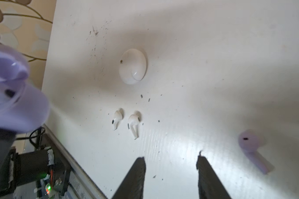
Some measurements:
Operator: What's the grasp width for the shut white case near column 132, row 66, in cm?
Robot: 4.3 cm, roughly.
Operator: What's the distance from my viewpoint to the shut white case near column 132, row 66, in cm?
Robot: Roughly 20.5 cm from the viewpoint.
